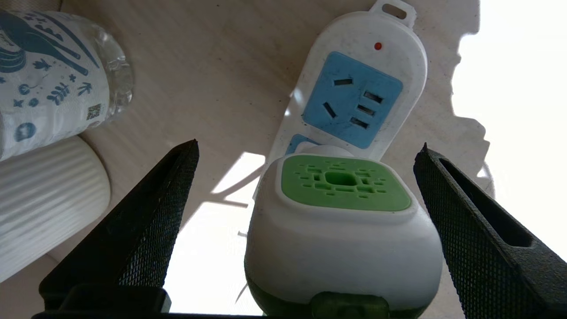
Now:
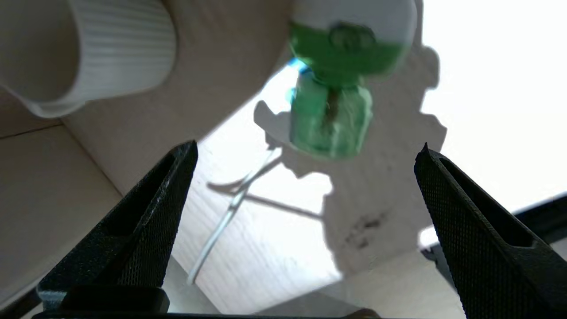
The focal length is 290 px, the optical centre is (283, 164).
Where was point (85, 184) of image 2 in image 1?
hidden
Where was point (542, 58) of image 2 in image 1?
[531, 113]
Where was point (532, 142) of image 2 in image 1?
[543, 214]
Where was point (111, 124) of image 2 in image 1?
[68, 241]
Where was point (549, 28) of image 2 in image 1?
[530, 75]
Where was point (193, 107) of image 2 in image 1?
hidden
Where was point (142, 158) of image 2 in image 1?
hidden
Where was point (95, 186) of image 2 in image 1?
hidden
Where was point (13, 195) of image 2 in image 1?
out of view
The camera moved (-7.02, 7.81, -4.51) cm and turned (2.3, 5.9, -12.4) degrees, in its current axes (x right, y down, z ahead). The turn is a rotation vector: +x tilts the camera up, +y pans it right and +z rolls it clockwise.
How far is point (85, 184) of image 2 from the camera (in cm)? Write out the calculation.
Match in image 1: hidden, so can't triangulate
Depth by eye ~ 30.4 cm
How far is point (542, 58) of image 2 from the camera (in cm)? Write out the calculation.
Match in image 1: (531, 113)
Lens distortion: small
Corrected for the turn = (531, 113) rotated by (-2.3, -5.9, 12.4) degrees = (486, 175)
Shift in y = 175 - 58 = 117 px
Pixels from centre = 175 - 164 = 11 px
Depth = (focal length * move down - pixels from centre * move ahead) / shift = (290 * 7.81 - 11 * (-4.51)) / 117 = (2264.9 - (-49.61)) / 117 = 2314.51 / 117 = 19.8 cm
